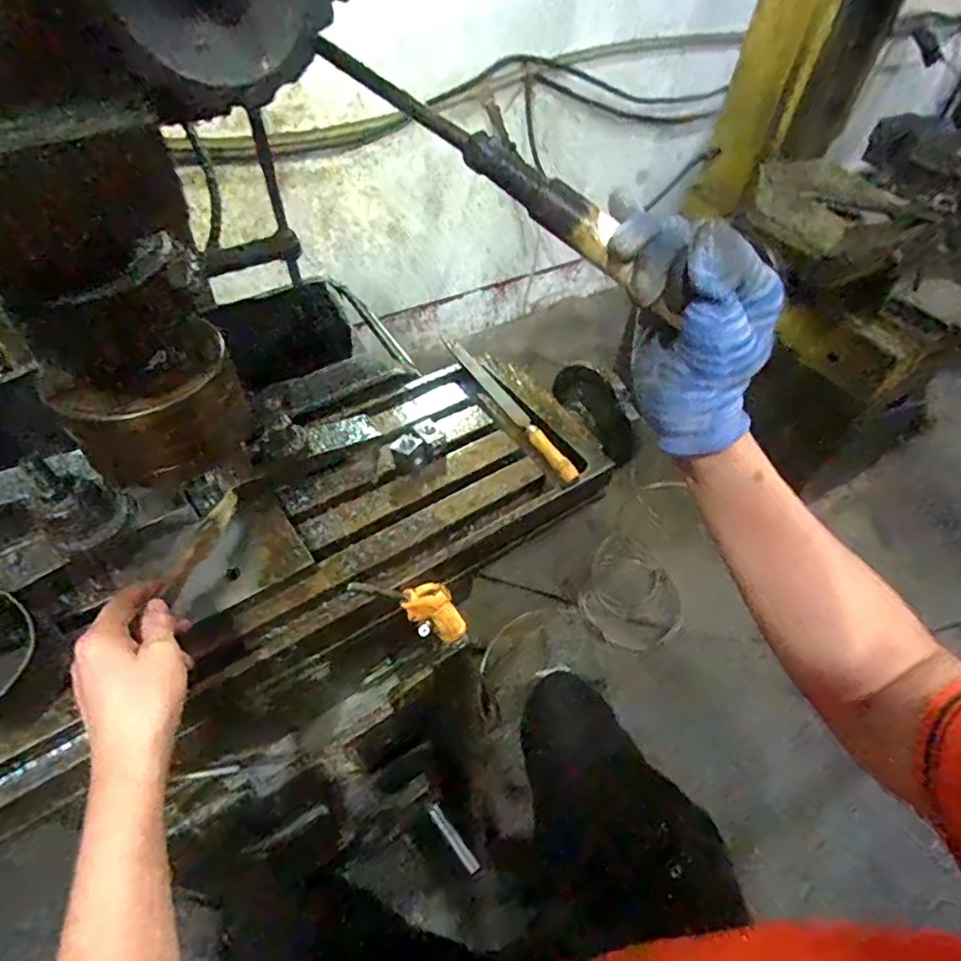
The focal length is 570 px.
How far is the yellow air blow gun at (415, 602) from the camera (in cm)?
55.7
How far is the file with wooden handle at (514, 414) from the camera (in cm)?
68.8
